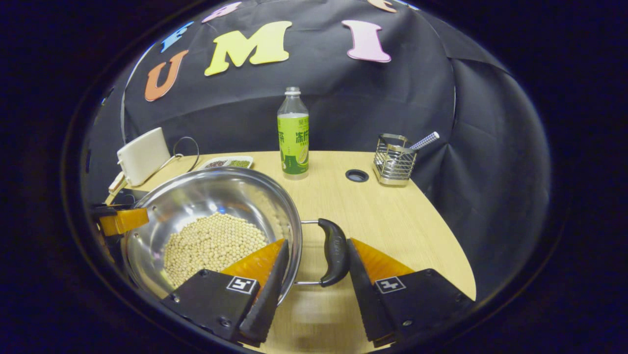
<question>What's the distance from my viewpoint to the bottle? Tell me briefly.</question>
<answer>That's 28.7 centimeters.</answer>
<question>To pick up the bottle, how wide is it across? Tell me briefly.</question>
<answer>6.1 centimeters or so.</answer>
